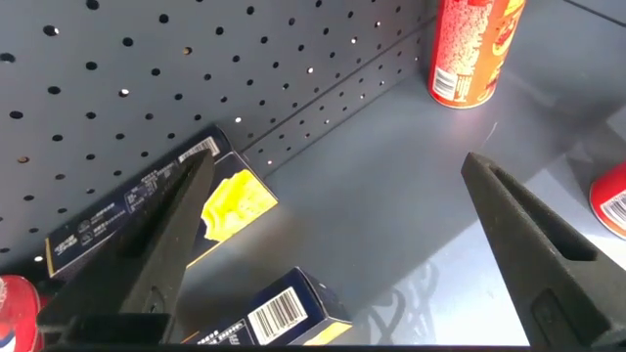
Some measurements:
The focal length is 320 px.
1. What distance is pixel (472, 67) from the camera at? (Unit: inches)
11.0 inches
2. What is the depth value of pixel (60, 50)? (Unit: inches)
6.6 inches
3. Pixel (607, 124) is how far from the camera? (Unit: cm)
29.2 centimetres
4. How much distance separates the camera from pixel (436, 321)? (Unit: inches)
9.8 inches
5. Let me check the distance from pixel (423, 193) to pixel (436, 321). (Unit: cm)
11.0 centimetres
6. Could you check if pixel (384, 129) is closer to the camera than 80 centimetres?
yes
